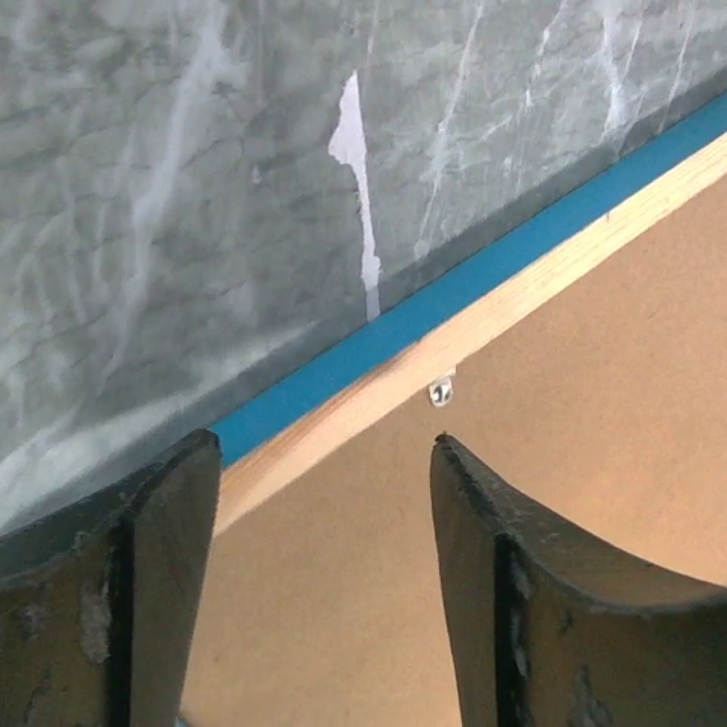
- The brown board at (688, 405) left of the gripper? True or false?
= false
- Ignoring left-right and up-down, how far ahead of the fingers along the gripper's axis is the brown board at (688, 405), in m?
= 0.075
